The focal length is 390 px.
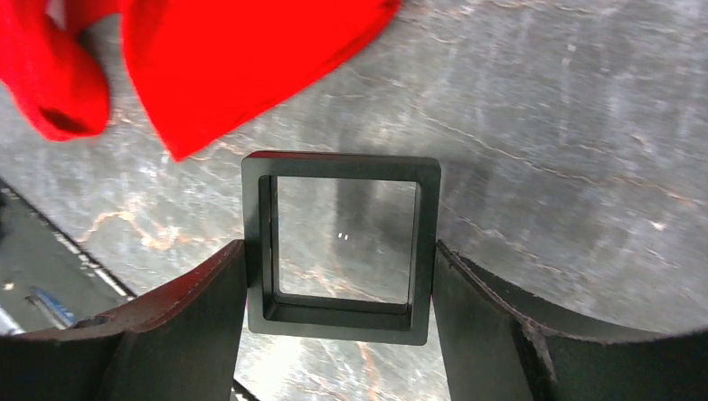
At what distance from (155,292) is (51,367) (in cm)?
4.7

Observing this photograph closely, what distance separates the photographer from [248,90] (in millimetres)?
192

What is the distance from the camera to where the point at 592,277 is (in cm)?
14.9

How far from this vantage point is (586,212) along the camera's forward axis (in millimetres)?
147

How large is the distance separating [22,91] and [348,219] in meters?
0.24

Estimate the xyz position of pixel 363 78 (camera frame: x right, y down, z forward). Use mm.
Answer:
(4, -54, 173)

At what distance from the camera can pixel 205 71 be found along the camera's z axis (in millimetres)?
200

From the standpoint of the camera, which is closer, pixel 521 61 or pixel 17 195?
pixel 521 61

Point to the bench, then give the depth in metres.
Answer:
(551,120), 0.146 metres

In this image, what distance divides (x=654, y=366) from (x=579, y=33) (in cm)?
12.9

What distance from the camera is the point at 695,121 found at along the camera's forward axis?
130 mm

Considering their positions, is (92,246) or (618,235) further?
(92,246)

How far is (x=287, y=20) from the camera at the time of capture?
17.8 centimetres

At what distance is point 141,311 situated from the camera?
0.08 m

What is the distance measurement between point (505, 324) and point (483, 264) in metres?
0.09

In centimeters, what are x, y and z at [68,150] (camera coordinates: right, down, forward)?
(-20.2, -3.5, 26.9)

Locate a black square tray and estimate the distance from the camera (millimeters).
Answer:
(340, 166), 133 millimeters

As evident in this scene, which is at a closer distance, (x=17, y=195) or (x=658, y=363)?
(x=658, y=363)

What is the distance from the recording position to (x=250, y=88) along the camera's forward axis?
0.19 m
